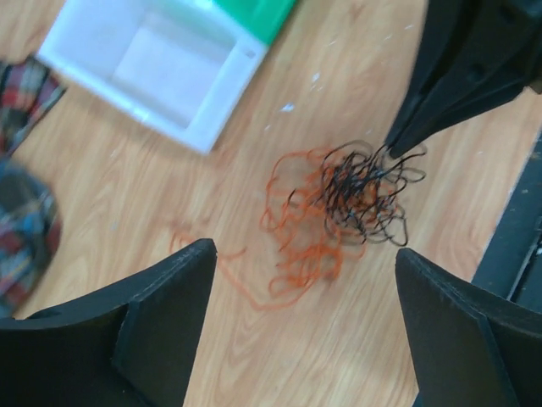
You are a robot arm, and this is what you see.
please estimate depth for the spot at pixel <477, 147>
I'd say 315 mm.
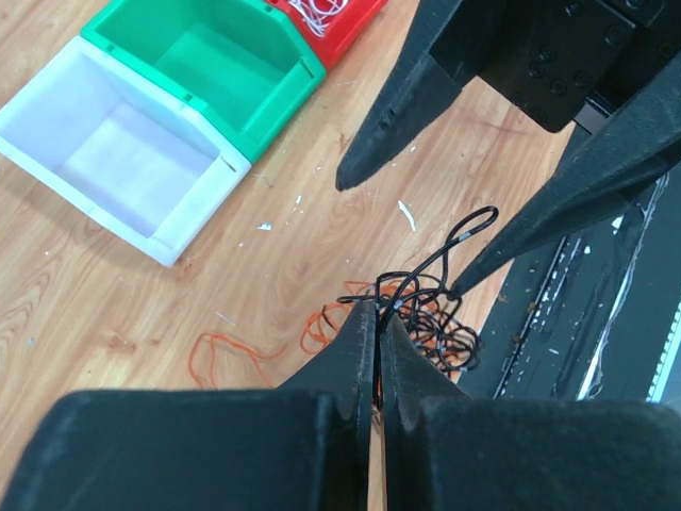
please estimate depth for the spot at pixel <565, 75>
I'd say 149 mm.
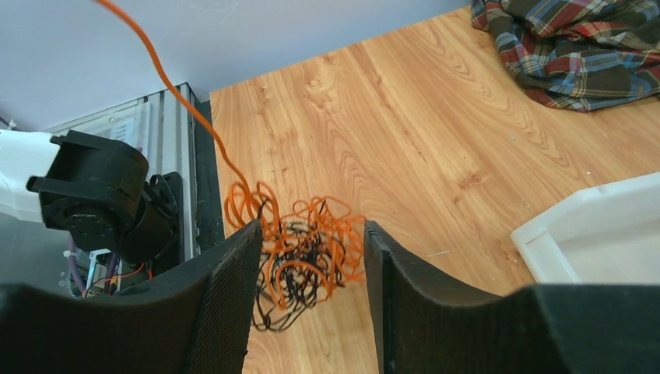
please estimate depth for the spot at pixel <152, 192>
I'd say 367 mm.
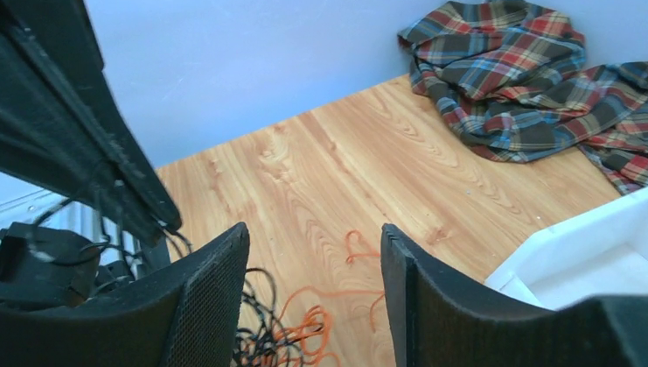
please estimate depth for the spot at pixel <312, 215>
I'd say 470 mm.
